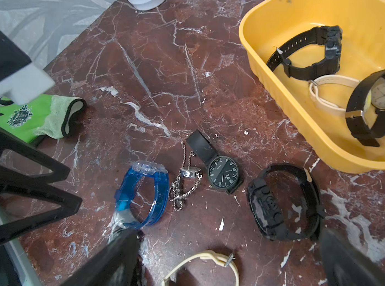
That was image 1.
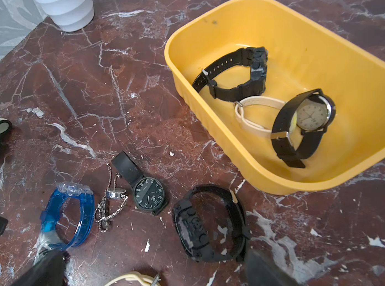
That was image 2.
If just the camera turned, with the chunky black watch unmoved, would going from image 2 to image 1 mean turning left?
yes
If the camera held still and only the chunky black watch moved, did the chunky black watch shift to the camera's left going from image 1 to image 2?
yes
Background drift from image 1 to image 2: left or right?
left
